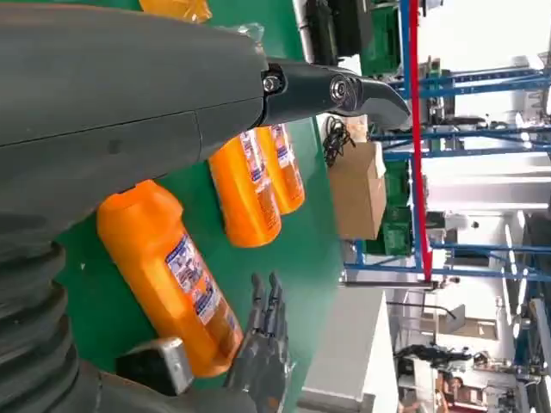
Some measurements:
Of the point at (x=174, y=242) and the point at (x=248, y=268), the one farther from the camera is the point at (x=248, y=268).
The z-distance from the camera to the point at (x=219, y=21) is 56.1 cm.
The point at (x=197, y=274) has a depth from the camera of 41.4 cm.
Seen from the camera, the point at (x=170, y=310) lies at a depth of 39.3 cm.
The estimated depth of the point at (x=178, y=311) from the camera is 39.7 cm.
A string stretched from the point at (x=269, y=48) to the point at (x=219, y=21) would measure 16.1 cm.
